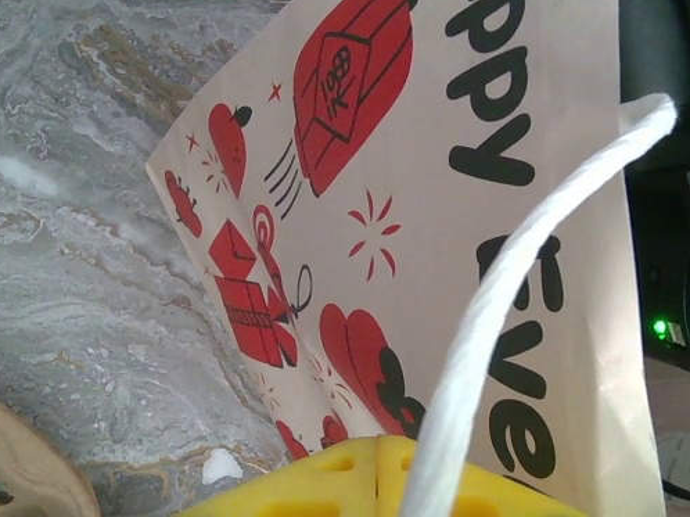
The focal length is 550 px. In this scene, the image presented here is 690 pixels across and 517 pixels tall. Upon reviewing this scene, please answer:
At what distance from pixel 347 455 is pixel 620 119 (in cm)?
7.4

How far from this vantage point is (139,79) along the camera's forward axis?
309mm

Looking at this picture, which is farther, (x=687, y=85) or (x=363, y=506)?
(x=687, y=85)

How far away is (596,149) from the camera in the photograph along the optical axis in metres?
0.099

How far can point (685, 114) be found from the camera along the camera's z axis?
0.365ft

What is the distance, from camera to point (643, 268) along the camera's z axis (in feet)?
0.422

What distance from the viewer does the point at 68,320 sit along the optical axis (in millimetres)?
271

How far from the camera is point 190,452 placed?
0.942 feet

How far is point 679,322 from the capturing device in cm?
12.3

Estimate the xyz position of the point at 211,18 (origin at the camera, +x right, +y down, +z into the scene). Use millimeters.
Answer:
(-82, -147, 337)

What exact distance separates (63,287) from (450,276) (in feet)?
0.709

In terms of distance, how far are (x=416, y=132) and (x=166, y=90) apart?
0.225 metres

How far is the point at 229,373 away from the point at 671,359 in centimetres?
22.9

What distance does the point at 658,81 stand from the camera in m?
0.108

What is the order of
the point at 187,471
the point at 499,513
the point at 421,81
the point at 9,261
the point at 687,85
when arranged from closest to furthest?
1. the point at 499,513
2. the point at 687,85
3. the point at 421,81
4. the point at 9,261
5. the point at 187,471

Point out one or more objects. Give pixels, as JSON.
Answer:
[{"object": "printed paper bag", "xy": [331, 208]}, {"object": "white cord handle", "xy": [525, 233]}]

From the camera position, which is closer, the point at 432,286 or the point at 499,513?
the point at 499,513

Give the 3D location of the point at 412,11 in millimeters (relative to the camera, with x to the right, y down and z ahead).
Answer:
(16, -60, 132)
